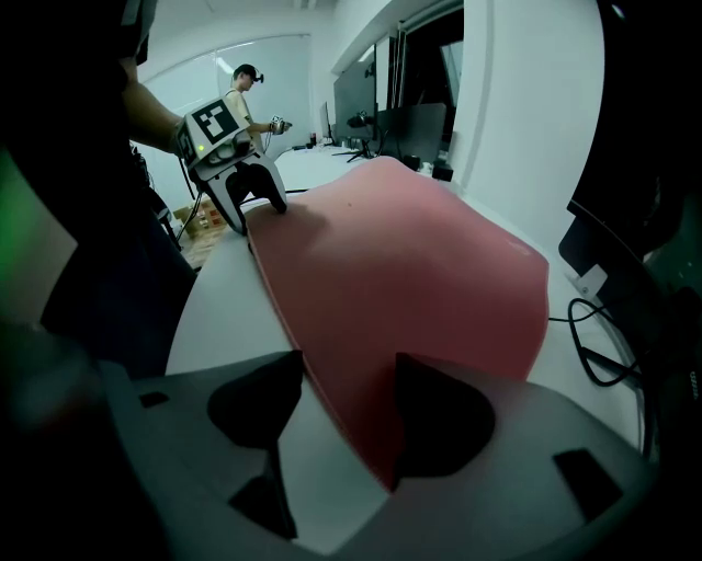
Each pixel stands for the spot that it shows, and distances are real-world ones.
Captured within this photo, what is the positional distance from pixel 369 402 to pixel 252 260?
0.634 ft

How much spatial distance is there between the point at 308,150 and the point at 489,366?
145.0 centimetres

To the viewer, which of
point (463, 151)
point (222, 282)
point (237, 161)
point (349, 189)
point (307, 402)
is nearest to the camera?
point (307, 402)

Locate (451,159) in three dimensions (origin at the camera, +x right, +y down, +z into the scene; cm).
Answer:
(35.0, -41.5, 46.0)

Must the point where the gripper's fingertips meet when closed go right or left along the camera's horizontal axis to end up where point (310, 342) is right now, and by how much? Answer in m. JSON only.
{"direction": "left", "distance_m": 0.024}

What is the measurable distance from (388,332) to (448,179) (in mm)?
415

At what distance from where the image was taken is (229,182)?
19.3 cm

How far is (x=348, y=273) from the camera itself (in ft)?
0.538

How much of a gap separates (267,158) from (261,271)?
0.677 feet

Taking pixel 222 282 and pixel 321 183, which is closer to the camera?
pixel 222 282

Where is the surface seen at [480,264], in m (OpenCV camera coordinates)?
(0.161, -0.015, 0.176)

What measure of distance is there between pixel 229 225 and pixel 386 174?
0.329 meters

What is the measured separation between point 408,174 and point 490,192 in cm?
28.3

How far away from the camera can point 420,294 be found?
0.490 feet

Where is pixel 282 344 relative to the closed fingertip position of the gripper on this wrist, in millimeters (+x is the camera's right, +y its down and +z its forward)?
(-46, -1, 9)

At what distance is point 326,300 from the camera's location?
0.466ft

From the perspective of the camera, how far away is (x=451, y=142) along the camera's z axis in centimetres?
43.1

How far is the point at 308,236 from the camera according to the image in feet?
0.696

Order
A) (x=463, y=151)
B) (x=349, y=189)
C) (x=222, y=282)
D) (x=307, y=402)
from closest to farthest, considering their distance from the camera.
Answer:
(x=307, y=402) → (x=222, y=282) → (x=349, y=189) → (x=463, y=151)

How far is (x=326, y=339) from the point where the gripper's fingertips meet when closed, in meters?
0.018

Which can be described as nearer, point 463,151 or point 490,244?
point 490,244

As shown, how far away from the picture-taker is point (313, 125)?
1729 mm

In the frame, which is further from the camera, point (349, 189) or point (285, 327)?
point (349, 189)

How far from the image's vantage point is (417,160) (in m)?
0.403

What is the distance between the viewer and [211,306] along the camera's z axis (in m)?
0.138

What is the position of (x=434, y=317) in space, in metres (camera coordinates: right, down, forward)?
(0.070, 0.034, 0.129)

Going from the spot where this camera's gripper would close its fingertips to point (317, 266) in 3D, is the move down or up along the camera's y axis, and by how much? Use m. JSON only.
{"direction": "up", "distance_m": 0.064}
